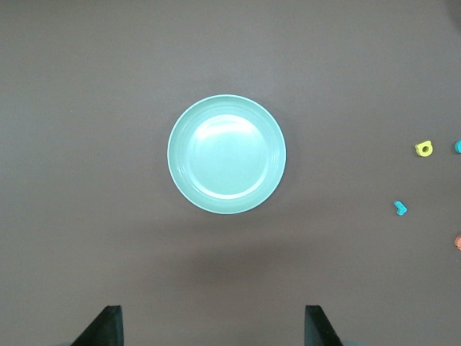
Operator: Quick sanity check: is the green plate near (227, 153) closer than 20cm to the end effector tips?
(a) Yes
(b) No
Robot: b
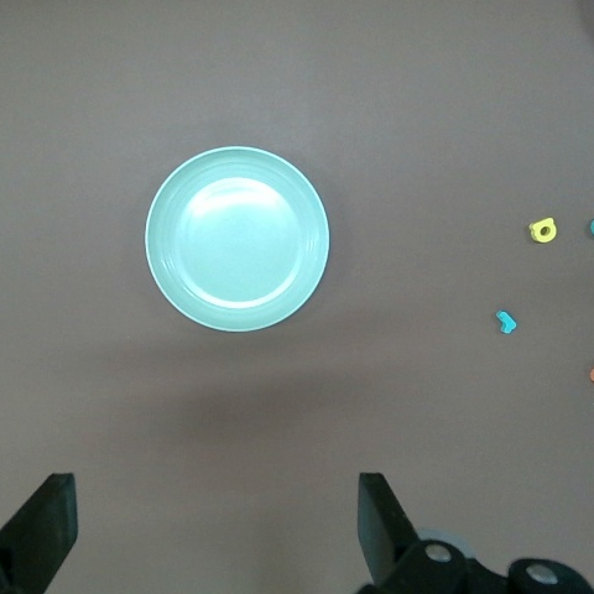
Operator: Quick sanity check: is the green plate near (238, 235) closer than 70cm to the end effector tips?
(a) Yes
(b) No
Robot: a
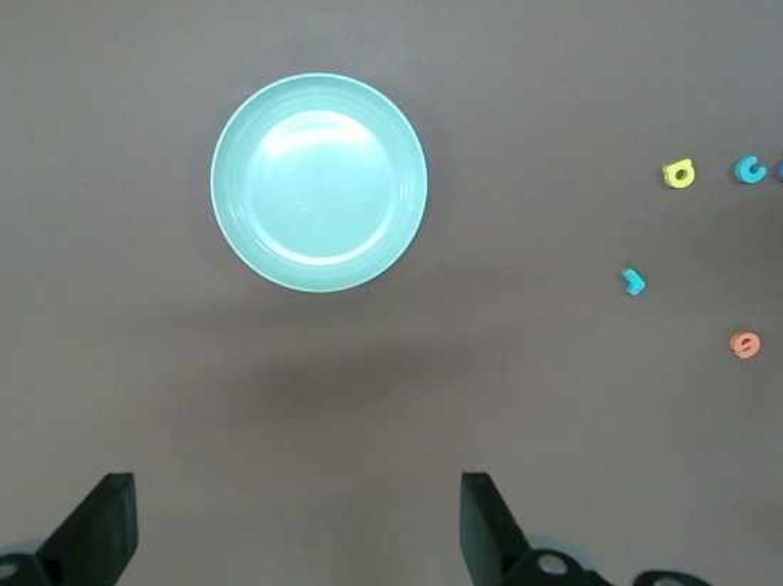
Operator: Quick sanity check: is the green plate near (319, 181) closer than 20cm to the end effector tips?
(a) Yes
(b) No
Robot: b
